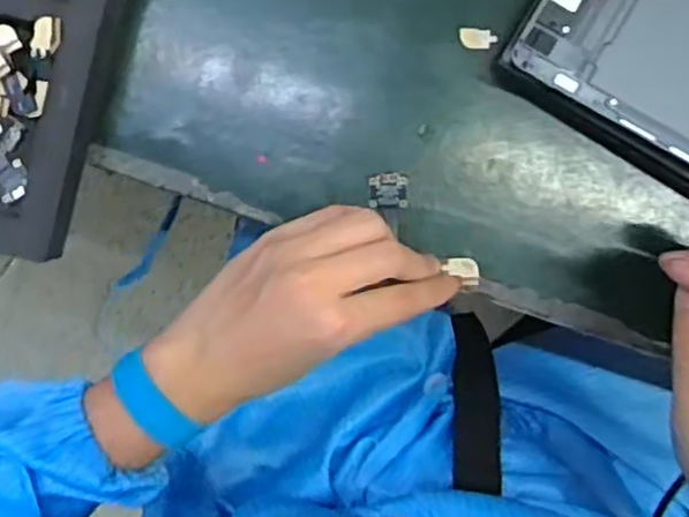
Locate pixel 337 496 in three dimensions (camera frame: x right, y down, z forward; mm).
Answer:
(-5, 151, 480)

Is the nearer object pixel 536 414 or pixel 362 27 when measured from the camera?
pixel 362 27

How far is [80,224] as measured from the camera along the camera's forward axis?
1.082 meters

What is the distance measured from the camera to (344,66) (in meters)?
0.425

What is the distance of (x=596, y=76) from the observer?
1.283ft

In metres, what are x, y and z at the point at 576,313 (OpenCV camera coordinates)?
(0.126, 0.030, 0.419)

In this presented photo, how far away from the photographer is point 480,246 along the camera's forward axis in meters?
0.422

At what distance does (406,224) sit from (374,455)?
164 mm

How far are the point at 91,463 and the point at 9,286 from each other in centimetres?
85.5

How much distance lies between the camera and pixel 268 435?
20.55 inches

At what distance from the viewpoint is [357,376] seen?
53.2 cm

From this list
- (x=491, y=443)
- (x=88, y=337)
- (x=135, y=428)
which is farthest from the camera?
(x=88, y=337)

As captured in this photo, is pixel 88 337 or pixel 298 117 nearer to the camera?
pixel 298 117

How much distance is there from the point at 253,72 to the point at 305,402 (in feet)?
0.766

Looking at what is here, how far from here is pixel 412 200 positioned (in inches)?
16.46

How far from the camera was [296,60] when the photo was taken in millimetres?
428

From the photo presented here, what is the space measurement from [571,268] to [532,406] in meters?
0.165

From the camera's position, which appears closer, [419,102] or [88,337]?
[419,102]

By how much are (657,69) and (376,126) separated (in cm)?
14.5

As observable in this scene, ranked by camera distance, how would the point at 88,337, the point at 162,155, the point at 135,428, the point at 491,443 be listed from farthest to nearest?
the point at 88,337, the point at 491,443, the point at 162,155, the point at 135,428

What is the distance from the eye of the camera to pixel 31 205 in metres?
0.393

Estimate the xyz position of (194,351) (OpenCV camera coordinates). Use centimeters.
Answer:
(-7.5, 4.7, 37.6)

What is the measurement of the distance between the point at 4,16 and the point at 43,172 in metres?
0.087
